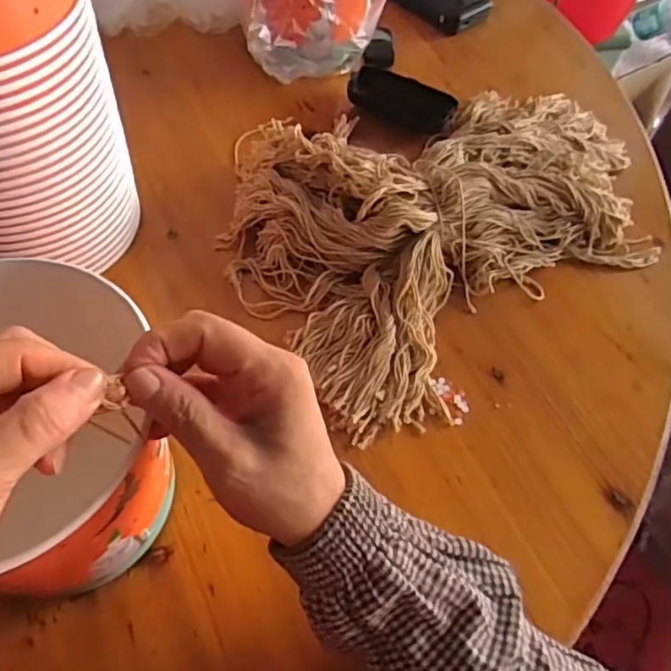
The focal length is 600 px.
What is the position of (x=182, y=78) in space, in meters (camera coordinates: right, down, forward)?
(-0.162, -0.273, 0.635)

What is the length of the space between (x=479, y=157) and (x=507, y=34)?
0.310 meters

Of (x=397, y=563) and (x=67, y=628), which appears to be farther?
(x=67, y=628)

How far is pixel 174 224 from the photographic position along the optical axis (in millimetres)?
524

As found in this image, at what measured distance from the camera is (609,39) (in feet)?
4.999

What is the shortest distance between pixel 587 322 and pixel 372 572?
329 mm

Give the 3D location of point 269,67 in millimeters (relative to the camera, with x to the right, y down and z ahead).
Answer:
(-69, -282, 632)

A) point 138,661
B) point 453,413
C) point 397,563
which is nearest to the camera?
point 397,563

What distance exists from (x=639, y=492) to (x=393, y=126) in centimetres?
43.0

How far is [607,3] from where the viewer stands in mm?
1411

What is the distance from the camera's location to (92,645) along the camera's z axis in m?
0.347

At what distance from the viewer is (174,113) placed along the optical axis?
1.983 feet

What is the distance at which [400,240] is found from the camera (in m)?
0.490

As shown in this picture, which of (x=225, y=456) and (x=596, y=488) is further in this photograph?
(x=596, y=488)

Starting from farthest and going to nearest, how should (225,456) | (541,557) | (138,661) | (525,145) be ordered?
(525,145) > (541,557) > (138,661) > (225,456)

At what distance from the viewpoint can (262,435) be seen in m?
0.248

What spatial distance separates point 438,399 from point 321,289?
0.414ft

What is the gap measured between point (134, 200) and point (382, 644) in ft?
1.309

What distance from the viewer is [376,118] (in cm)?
65.4

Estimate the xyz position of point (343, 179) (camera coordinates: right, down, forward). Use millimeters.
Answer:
(6, -127, 492)

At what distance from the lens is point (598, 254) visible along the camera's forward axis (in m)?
0.539

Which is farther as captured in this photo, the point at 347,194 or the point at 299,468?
the point at 347,194

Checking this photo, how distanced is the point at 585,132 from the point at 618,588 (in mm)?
475
